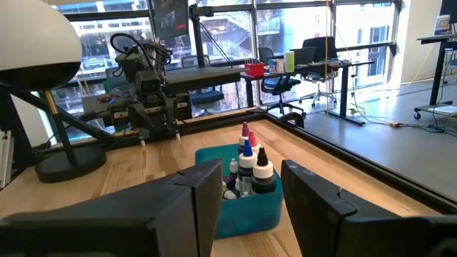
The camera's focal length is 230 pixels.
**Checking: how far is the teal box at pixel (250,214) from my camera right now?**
Its depth is about 31.2 cm.

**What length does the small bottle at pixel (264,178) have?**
Roughly 6.1 cm.

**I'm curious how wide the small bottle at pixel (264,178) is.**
I'd estimate 2.7 cm.

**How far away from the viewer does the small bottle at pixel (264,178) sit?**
The small bottle at pixel (264,178) sits about 30.9 cm away.

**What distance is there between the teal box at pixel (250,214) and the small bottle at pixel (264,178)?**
Close to 5.3 cm.

